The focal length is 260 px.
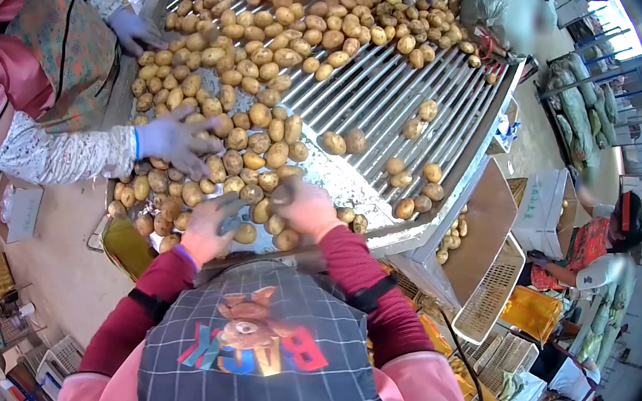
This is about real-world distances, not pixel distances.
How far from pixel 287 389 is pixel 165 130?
0.46 metres

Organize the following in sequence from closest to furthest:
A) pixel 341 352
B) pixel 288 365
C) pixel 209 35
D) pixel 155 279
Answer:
pixel 288 365, pixel 341 352, pixel 155 279, pixel 209 35

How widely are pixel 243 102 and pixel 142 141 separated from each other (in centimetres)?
24.6

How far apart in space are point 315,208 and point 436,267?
389mm

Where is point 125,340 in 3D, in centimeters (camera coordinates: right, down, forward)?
(-26.5, 19.5, 23.3)

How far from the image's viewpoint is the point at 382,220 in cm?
59.1

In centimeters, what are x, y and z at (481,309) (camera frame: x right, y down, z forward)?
(86.4, 56.5, 106.0)

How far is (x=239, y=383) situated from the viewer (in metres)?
0.17

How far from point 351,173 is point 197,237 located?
1.176 feet

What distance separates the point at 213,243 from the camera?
1.265 ft

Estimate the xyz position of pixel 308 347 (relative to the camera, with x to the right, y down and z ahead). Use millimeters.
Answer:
(-9, 146, 222)

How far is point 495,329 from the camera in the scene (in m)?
1.36

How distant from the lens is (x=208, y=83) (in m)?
0.51

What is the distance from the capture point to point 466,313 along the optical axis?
3.604 feet

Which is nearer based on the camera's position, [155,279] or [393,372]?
[393,372]

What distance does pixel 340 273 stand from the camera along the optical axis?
0.40 meters

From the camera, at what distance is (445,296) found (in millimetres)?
601

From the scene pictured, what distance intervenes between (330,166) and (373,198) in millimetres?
126

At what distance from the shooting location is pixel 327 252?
41.5 cm

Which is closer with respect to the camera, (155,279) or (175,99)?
(155,279)

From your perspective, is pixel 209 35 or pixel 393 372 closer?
pixel 393 372

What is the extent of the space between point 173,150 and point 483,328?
1.42 metres

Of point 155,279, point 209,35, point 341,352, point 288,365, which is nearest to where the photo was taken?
point 288,365
